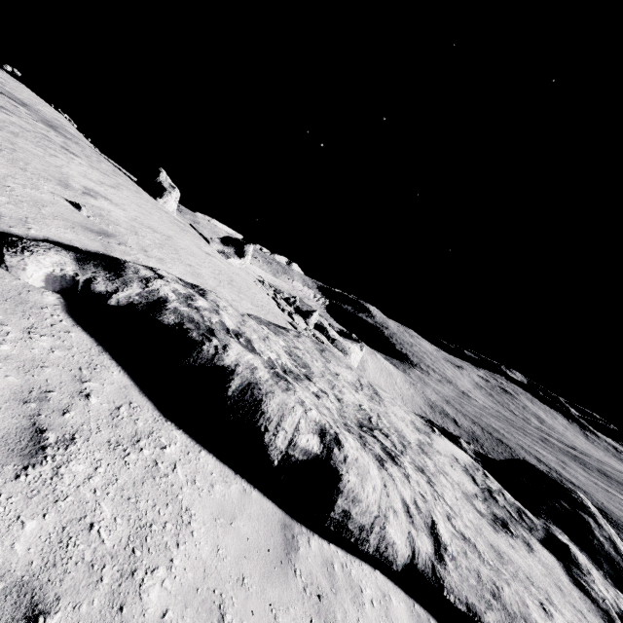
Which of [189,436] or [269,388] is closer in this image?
[189,436]

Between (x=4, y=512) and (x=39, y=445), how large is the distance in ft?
2.13

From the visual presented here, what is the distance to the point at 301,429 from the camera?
510cm

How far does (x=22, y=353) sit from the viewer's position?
140 inches

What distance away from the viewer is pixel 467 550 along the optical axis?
21.0ft

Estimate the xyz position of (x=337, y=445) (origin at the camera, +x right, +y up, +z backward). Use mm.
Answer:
(439, -2279, -5305)

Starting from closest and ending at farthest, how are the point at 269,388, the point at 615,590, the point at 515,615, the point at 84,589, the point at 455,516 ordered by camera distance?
1. the point at 84,589
2. the point at 269,388
3. the point at 515,615
4. the point at 455,516
5. the point at 615,590

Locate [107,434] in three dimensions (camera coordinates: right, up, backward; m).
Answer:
(-2.28, -1.38, -3.48)

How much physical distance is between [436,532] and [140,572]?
541cm

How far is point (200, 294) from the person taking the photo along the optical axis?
7.54m

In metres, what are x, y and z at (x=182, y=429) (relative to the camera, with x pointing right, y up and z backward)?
(-1.81, -1.66, -4.38)

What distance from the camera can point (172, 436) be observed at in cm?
414

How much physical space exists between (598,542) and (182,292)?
659 inches

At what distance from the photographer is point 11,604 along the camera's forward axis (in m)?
2.01

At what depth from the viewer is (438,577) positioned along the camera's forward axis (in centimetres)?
523

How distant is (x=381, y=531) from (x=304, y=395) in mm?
2519

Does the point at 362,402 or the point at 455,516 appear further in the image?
the point at 362,402

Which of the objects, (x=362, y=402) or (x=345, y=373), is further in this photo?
(x=345, y=373)

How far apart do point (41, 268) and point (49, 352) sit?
5.38ft

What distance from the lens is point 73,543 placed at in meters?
2.48

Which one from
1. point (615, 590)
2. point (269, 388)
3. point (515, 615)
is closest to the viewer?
point (269, 388)

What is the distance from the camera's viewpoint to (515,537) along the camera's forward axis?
9094 mm

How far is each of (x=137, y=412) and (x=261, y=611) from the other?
2.61m
